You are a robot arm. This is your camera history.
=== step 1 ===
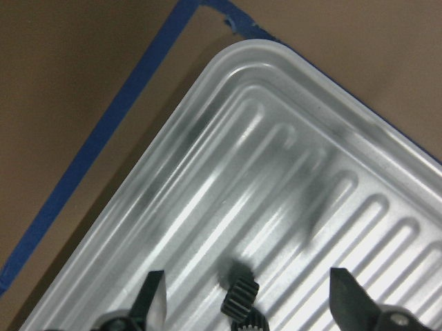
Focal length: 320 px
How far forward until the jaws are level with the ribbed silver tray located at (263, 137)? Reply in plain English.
0.4 inches ahead.
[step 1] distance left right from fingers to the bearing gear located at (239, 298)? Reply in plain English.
Something like 0.1 inches left.
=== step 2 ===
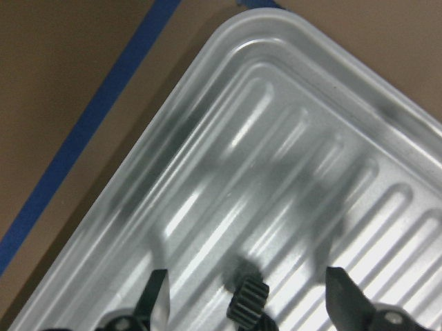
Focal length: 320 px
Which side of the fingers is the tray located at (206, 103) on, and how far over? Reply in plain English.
It's 0.7 inches left.
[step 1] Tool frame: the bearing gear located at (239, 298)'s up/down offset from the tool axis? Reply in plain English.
0.4 inches down.
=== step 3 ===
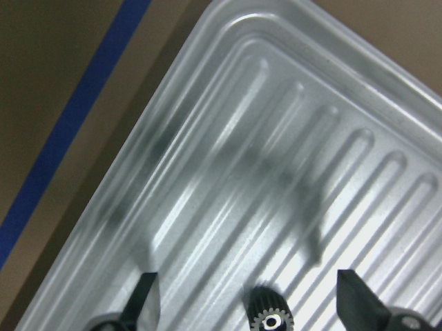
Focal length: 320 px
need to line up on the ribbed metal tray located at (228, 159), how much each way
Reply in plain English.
The move is 0.4 inches left and 2.4 inches up.
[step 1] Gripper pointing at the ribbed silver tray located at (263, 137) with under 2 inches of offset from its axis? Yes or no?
no
